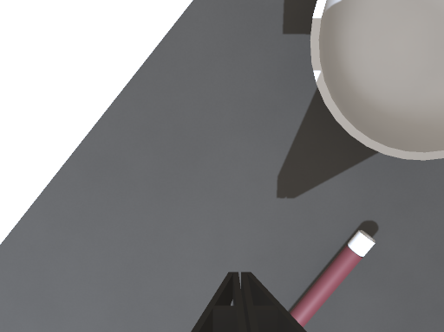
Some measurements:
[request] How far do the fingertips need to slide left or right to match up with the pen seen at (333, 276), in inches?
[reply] Right by 1.7 inches
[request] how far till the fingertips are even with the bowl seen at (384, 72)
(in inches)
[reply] 1.4 inches
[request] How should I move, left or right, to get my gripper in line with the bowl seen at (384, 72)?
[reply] Right
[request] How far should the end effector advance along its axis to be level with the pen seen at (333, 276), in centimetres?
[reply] 3.2 centimetres
